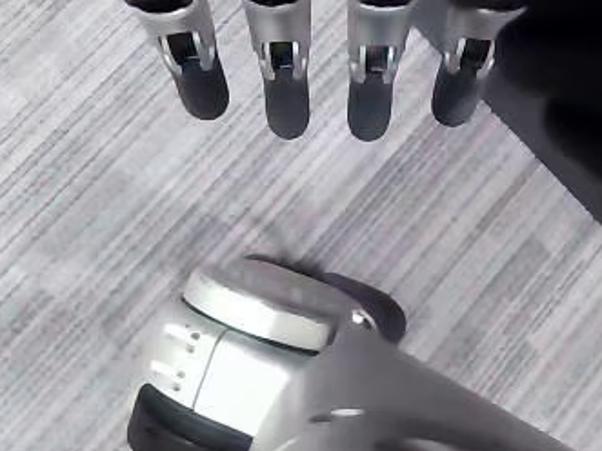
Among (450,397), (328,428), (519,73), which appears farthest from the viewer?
(450,397)

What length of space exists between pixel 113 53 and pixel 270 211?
8.89 inches

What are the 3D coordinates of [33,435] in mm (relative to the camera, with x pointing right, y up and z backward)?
(-262, -208, -556)

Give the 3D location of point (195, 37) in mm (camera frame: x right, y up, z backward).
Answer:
(-25, 46, -141)

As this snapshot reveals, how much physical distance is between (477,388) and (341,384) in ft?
1.333

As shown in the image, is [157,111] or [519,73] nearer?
[519,73]

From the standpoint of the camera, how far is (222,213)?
1.940 feet

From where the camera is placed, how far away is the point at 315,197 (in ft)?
1.970

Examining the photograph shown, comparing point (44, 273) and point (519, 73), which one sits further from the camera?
point (44, 273)

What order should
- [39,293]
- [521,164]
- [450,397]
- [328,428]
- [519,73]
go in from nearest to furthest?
1. [519,73]
2. [328,428]
3. [450,397]
4. [39,293]
5. [521,164]

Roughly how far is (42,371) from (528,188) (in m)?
0.553

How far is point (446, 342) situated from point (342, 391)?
394mm

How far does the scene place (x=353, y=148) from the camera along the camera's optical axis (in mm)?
610

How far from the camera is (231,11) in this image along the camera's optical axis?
611 mm

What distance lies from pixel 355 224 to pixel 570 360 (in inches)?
11.54

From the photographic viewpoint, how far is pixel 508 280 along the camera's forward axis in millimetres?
606

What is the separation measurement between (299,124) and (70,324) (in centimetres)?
46.2

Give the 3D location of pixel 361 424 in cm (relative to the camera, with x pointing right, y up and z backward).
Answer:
(2.0, -6.5, -17.4)

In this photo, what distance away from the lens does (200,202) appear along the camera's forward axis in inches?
23.25

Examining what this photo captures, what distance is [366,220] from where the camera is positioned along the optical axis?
0.602 metres

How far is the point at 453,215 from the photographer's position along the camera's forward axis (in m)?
0.610

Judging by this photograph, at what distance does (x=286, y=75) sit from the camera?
167 mm

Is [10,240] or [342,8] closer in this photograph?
[10,240]
